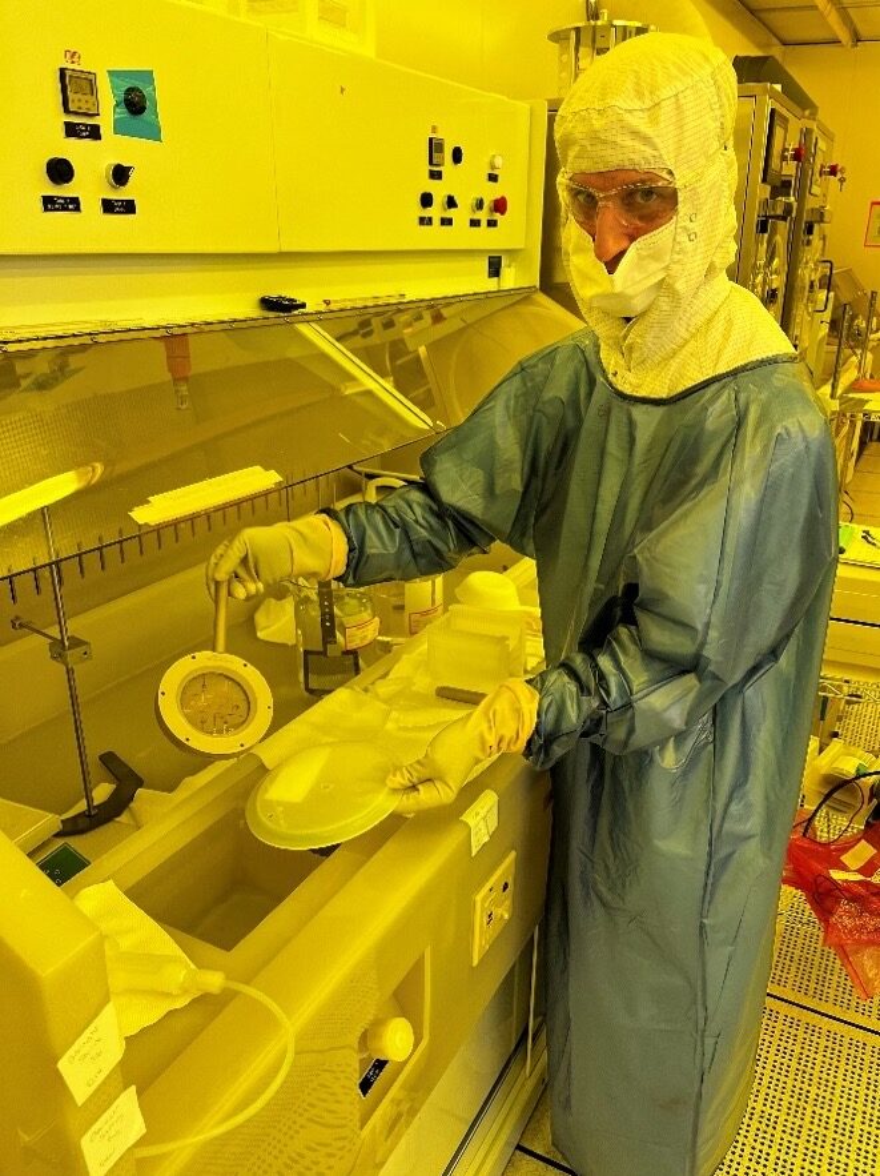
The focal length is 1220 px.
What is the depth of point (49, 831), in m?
1.70
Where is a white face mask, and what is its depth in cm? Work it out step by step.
Pixel: (626, 276)
Opposite edges: (569, 277), (668, 265)
Apparent span = sqrt((668 - 569)**2 + (277 - 265)**2) = 100 px
Physical span ~ 13.2 cm
Depth = focal length * physical span / apparent span = 1220 * 13.2 / 100 = 161.0 cm
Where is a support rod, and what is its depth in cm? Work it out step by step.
Pixel: (69, 669)
Opposite edges: (43, 506), (91, 815)
Apparent span = sqrt((91 - 43)**2 + (815 - 506)**2) = 313 px
Physical span ~ 44.4 cm
Depth = focal length * physical span / apparent span = 1220 * 44.4 / 313 = 173.1 cm
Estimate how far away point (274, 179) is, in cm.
201.6
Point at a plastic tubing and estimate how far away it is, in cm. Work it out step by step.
Pixel: (254, 1104)
Opposite edges: (144, 1159), (285, 1014)
Apparent span = sqrt((285 - 144)**2 + (1159 - 1014)**2) = 202 px
Physical span ~ 20.7 cm
Depth = focal length * physical span / apparent span = 1220 * 20.7 / 202 = 125.0 cm
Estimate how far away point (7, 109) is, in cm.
158.4
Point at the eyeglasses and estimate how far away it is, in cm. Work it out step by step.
Pixel: (621, 204)
Opposite edges: (562, 200), (676, 205)
Apparent span = sqrt((676 - 562)**2 + (205 - 200)**2) = 114 px
Physical span ~ 14.7 cm
Depth = focal length * physical span / apparent span = 1220 * 14.7 / 114 = 157.3 cm
